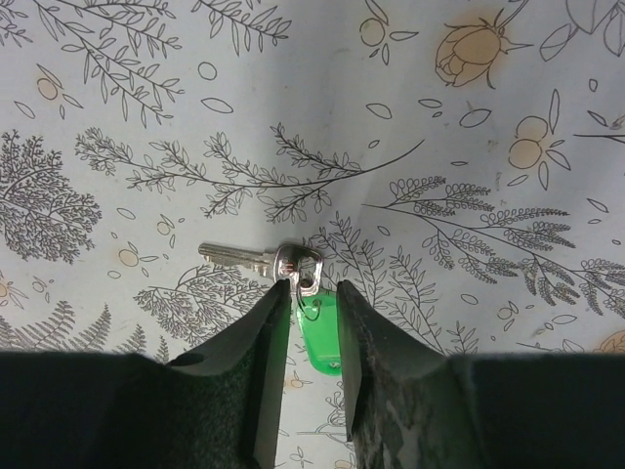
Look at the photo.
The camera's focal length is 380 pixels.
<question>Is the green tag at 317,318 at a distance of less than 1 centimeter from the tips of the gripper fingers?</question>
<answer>no</answer>
